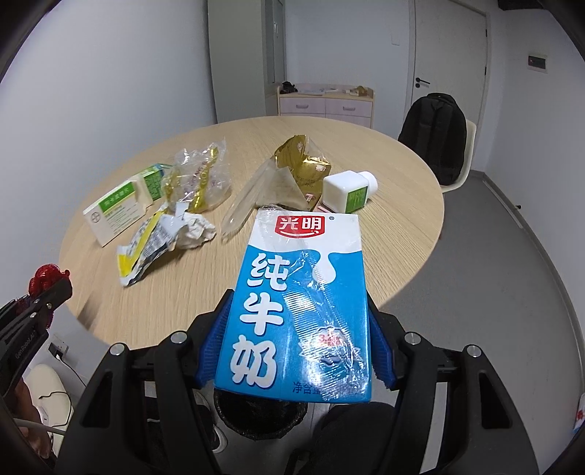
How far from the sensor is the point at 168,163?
0.452 m

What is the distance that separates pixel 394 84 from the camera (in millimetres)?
1705

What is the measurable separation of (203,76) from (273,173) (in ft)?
5.047

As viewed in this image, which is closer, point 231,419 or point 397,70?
point 231,419

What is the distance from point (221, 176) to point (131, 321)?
0.690ft

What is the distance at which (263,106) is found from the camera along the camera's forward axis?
4.291ft

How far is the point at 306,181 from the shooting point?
1.060 feet

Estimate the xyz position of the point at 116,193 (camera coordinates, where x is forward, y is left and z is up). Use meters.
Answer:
(0.242, 0.260, 0.064)

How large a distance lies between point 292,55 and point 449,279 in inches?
90.56

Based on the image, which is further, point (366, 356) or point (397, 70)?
point (397, 70)

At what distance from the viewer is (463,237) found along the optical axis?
129.5cm

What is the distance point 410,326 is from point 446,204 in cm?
126.8

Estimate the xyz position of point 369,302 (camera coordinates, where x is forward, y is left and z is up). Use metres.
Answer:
(0.098, -0.033, -0.030)

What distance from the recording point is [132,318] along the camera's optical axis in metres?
0.162

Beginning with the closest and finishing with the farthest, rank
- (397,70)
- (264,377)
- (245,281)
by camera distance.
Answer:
(264,377) → (245,281) → (397,70)

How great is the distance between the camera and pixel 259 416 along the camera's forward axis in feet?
1.951

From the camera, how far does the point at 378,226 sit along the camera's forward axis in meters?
0.251
